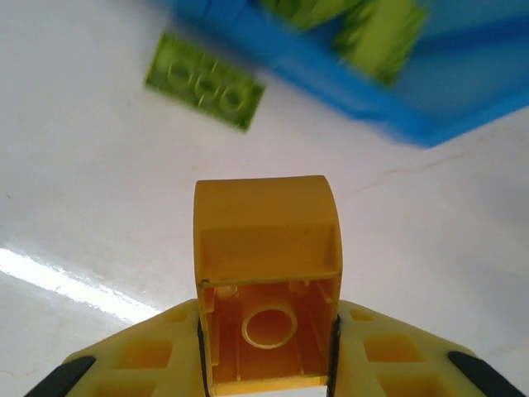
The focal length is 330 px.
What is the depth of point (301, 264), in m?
0.07
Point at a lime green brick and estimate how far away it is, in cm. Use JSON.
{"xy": [184, 74], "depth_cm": 17.8}
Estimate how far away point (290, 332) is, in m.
0.08
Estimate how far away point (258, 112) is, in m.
0.22
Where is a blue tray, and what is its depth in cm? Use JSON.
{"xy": [464, 78], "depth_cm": 18.2}
